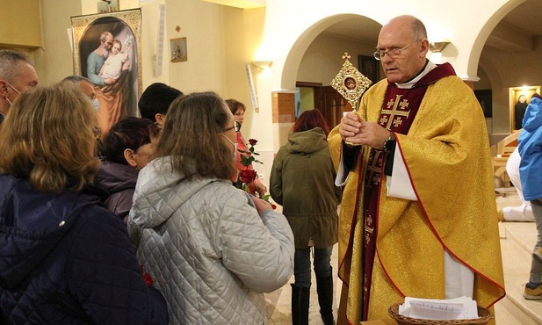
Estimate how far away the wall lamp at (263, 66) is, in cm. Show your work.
Edge pixels: (250, 63), (272, 63)
True size ≈ 36.7 cm
Size in the image = 272 - 250 = 22 px
Focal length ≈ 550 px
Distance from the camera = focal length * true size / size in the image = 550 * 36.7 / 22 = 917.5 cm
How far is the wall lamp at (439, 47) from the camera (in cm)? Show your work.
Edge pixels: (429, 45), (450, 43)
True size ≈ 29.1 cm
Size in the image = sqrt((450 - 429)^2 + (45 - 43)^2) = 21 px
Distance from the camera = focal length * true size / size in the image = 550 * 29.1 / 21 = 762.1 cm
